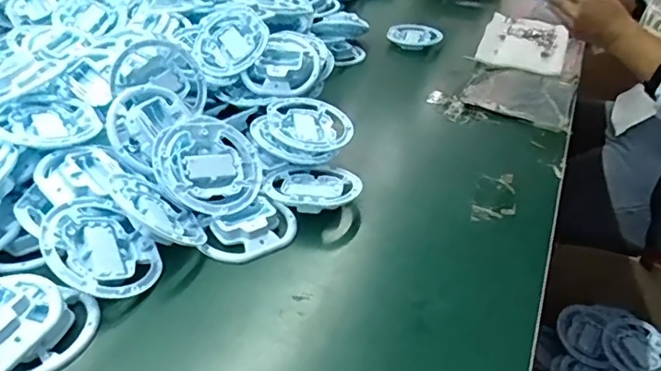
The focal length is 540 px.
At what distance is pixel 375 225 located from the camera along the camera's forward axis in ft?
1.94

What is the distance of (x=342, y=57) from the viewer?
96.9cm

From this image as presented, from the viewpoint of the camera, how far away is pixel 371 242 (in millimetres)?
559

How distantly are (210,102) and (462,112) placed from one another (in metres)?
0.36

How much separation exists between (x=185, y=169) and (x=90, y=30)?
1.594 ft

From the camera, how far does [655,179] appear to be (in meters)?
0.84

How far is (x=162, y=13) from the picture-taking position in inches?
31.11

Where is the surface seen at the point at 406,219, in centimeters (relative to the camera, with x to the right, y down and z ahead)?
(8.5, 3.7, 59.9)

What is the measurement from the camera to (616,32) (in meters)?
0.78

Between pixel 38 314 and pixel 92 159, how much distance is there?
17.3 centimetres

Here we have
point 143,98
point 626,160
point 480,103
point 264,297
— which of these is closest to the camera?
point 264,297

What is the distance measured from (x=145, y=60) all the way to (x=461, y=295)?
45.0cm

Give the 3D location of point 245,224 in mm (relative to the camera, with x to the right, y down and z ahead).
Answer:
(-85, 39, 539)

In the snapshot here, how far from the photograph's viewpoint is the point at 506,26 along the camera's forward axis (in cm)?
103.2

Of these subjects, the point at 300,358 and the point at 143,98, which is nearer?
the point at 300,358

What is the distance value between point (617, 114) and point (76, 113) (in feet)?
2.72

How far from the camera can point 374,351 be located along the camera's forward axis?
43.1 cm

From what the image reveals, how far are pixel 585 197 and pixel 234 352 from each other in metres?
0.69

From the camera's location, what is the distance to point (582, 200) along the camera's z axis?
902mm

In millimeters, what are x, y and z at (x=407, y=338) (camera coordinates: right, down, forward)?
(63, 125, 443)

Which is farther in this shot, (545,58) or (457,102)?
(545,58)

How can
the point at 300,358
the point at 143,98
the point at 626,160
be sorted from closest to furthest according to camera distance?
the point at 300,358 → the point at 143,98 → the point at 626,160
